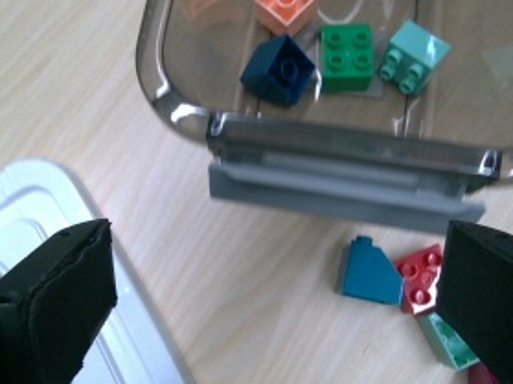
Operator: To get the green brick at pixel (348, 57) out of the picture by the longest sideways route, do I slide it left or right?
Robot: left
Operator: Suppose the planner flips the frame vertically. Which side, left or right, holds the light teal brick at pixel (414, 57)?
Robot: right
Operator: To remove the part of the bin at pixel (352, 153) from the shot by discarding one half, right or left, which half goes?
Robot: right
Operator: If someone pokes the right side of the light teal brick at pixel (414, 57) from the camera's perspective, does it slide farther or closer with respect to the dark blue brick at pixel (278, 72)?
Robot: closer
